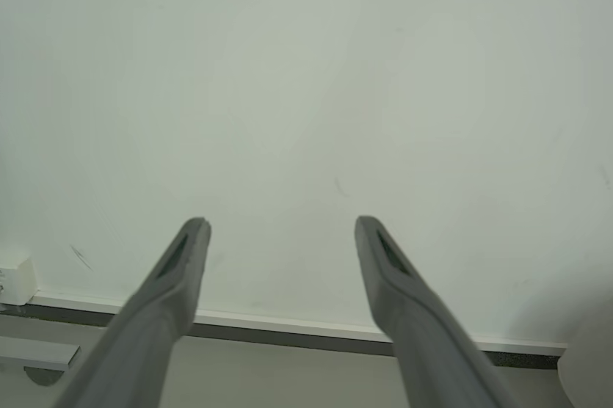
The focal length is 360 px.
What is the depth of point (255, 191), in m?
0.611
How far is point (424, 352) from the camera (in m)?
0.066
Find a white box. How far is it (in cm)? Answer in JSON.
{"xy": [1, 266], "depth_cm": 65.9}
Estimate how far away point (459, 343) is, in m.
0.065
